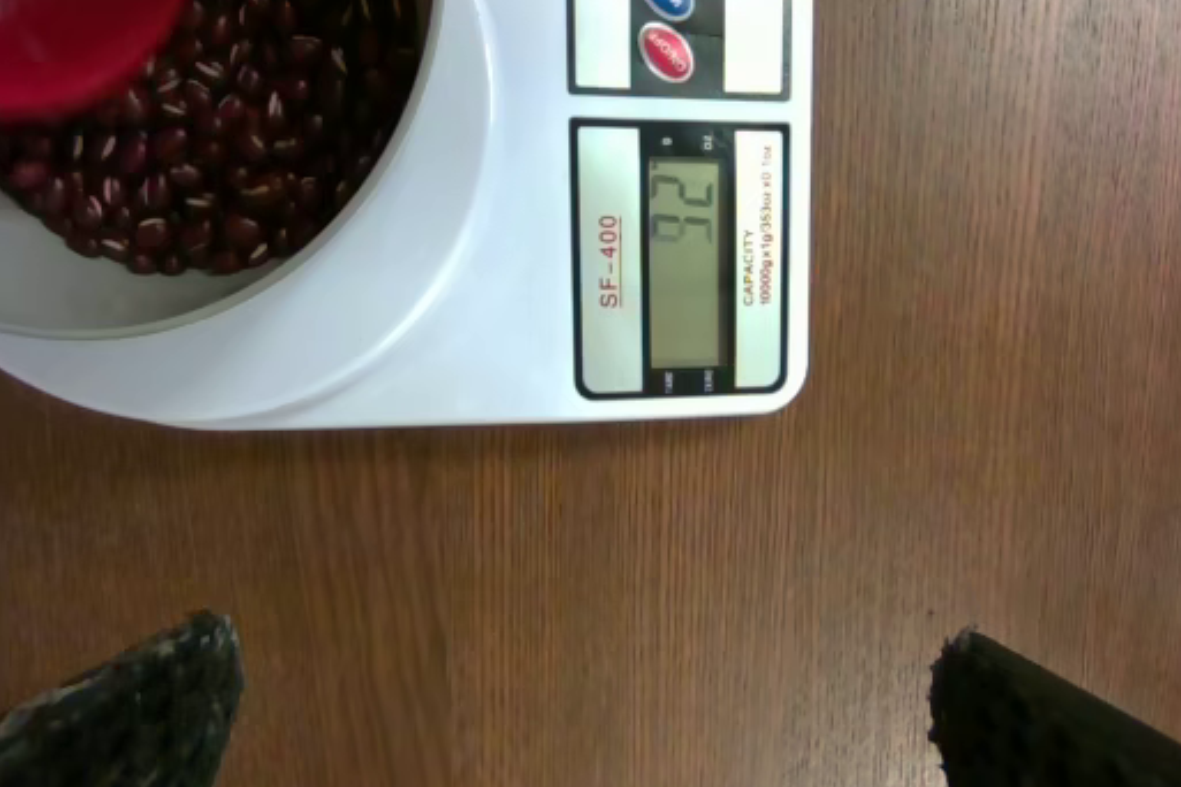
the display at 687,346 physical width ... 1.8 centimetres
